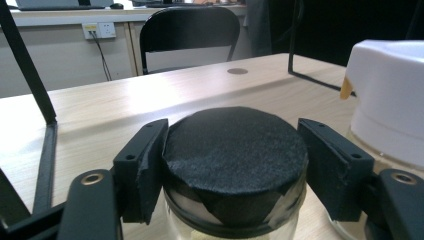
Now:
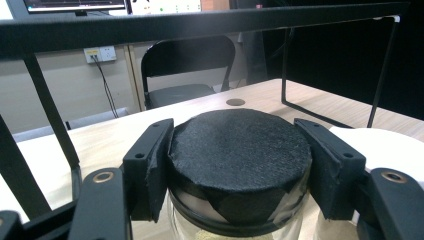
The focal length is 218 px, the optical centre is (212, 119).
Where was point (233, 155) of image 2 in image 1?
on the gripper
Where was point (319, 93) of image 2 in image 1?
[330, 66]
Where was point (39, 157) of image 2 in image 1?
[14, 113]
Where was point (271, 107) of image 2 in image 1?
[276, 76]
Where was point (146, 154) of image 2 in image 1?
on the gripper
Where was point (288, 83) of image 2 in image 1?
[296, 57]
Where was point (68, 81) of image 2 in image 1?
[65, 57]
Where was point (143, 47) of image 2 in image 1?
hidden
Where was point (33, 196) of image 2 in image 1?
out of view
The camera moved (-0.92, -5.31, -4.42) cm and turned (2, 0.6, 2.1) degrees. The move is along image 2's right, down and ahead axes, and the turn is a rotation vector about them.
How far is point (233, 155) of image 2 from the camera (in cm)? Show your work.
In image 1: it moves with the camera, so can't triangulate
Depth ≈ 6.5 cm
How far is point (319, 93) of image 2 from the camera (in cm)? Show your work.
In image 1: (330, 66)
Lens distortion: small
Corrected for the turn = (330, 66) rotated by (-2, -0.6, -2.1) degrees = (324, 70)
Shift in y = 70 − 93 = -23 px
Pixels from centre = 70 − 119 = -49 px
Depth = (focal length × move down − pixels from centre × move ahead) / shift = (218 × (-5.31) − (-49) × (-4.42)) / (-23) = (-1157.58 − 216.58) / (-23) = -1374.16 / (-23) = 59.7 cm
